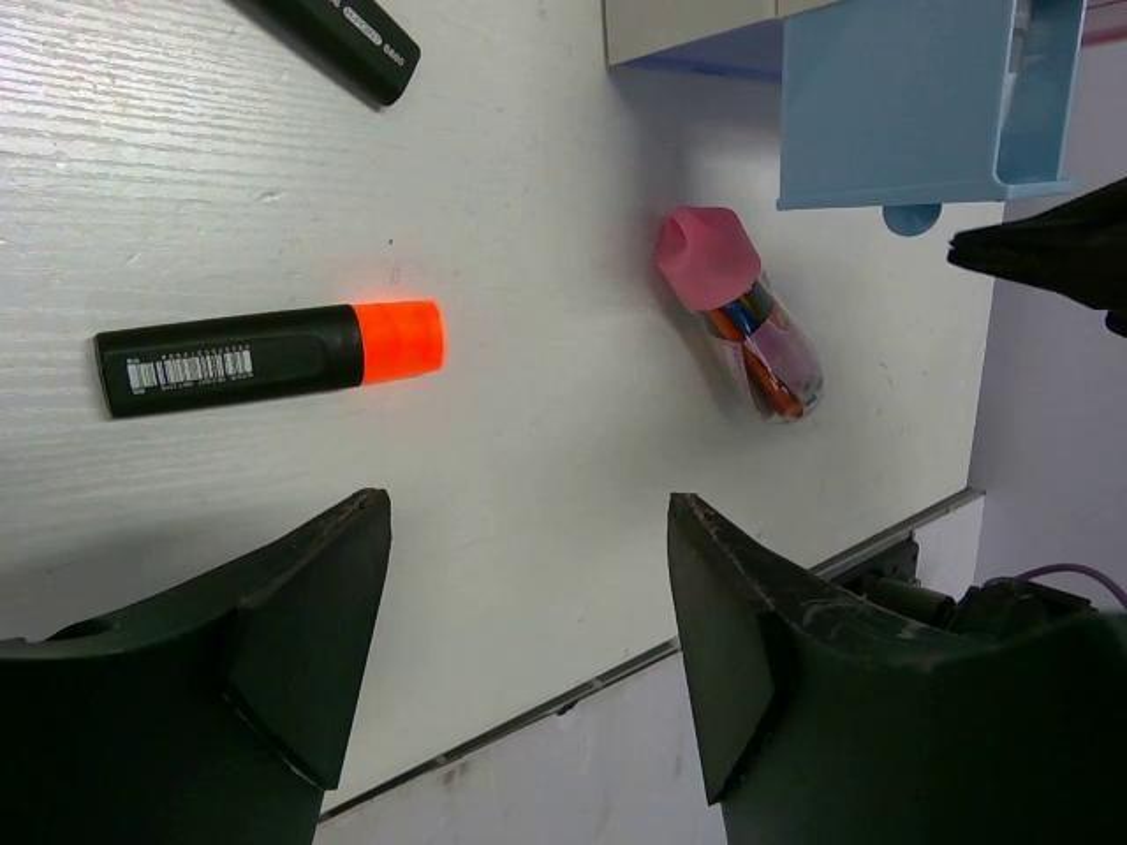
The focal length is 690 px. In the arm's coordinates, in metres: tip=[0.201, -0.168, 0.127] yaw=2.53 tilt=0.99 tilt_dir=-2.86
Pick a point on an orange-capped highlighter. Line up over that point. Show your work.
Orange-capped highlighter: pixel (310, 351)
Going straight down, the gripper lands at: (296, 434)
Error right in the picture ≈ -0.001 m
Error up in the picture ≈ 0.029 m
Picture right, in the arm's axes = (cos(yaw), sin(yaw)) = (cos(2.53), sin(2.53)) = (-0.819, 0.574)
Picture up, in the arm's axes = (-sin(yaw), cos(yaw)) = (-0.574, -0.819)
Move = error right × picture right + error up × picture up = -0.001 × (-0.819, 0.574) + 0.029 × (-0.574, -0.819) = (-0.016, -0.024) m
New position = tip + move = (0.201, -0.168) + (-0.016, -0.024) = (0.185, -0.192) m
Length of the move = √((-0.016)² + (-0.024)²) = 0.029 m
Lined up before the move (within 0.02 m)? 0.029 ≥ 0.02, so no
